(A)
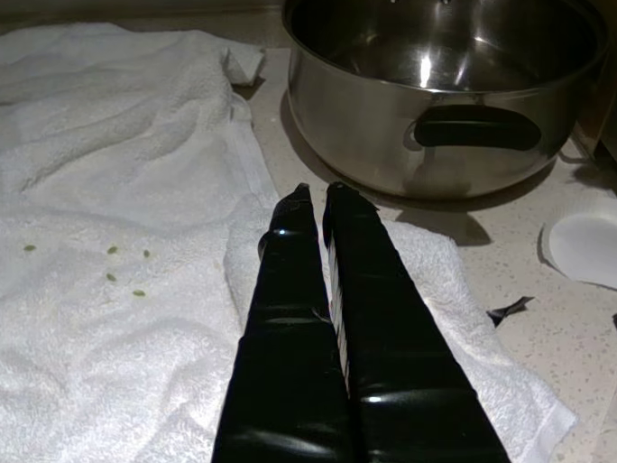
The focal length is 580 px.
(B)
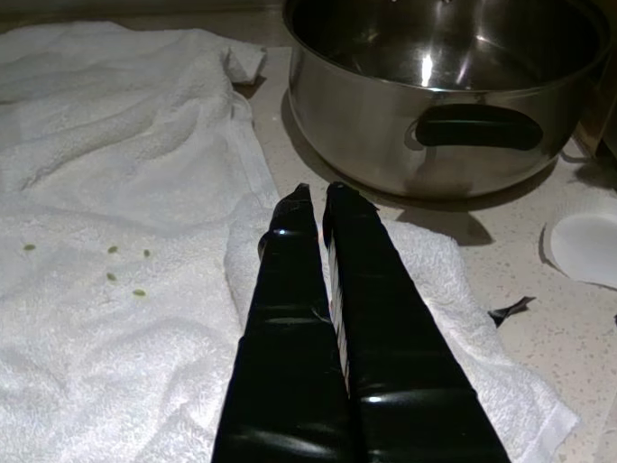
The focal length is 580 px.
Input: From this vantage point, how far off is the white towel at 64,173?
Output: Roughly 0.453 m.
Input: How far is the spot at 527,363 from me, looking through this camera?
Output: That's 0.345 m.
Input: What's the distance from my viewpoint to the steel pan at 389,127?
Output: Depth: 0.394 m.
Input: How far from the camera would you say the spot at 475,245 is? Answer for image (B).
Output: I'd say 0.410 m.
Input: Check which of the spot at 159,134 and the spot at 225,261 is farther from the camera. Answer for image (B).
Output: The spot at 159,134 lies farther out.
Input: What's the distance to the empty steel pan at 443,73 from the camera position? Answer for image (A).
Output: Looks like 0.523 m.
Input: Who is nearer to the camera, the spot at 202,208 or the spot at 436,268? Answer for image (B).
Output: Should be the spot at 436,268.
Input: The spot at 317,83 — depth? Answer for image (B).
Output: Roughly 0.416 m.
